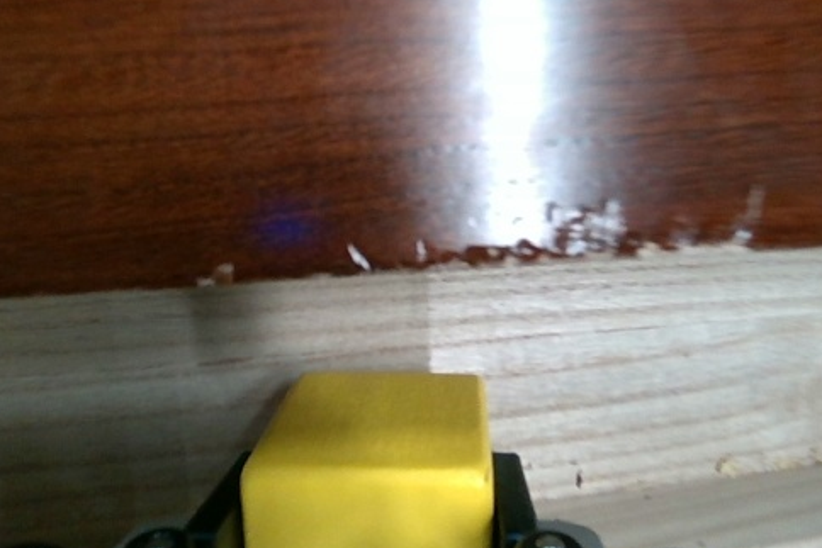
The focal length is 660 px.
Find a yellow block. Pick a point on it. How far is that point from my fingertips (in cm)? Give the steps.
Where the fingertips would meet: pixel (382, 489), depth ≈ 16.4 cm
Yellow block: pixel (365, 484), depth ≈ 12.5 cm
Forward = object depth - fingertip depth = 12.5 - 16.4 = -3.9 cm
Right of the fingertips ≈ -0.1 cm
Down from the fingertips ≈ -1.5 cm
Straight-line distance = √(forward² + right² + down²) = √((-3.9)² + (-0.1)² + (-1.5)²) = 4.2 cm
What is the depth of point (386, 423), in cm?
14.4
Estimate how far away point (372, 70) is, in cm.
10.1
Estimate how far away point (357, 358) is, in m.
0.198
